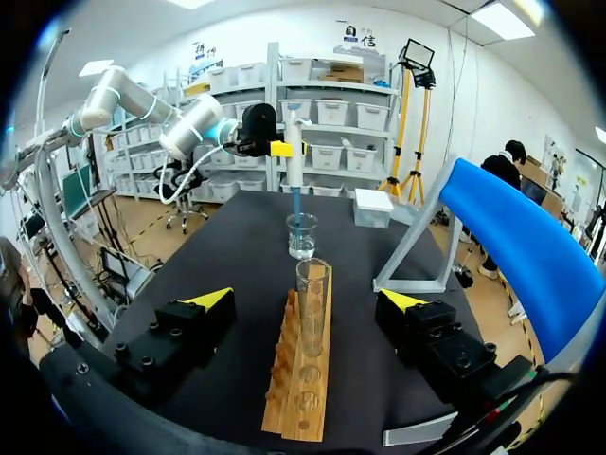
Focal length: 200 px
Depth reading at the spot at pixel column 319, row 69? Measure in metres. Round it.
1.7
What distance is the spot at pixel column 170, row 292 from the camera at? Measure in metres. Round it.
0.3
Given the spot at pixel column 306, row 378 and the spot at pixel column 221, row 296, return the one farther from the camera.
spot at pixel column 306, row 378
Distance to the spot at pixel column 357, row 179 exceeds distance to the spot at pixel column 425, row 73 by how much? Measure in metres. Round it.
0.9
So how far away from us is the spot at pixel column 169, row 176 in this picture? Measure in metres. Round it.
2.0
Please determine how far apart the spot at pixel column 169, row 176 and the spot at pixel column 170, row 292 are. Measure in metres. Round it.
2.4
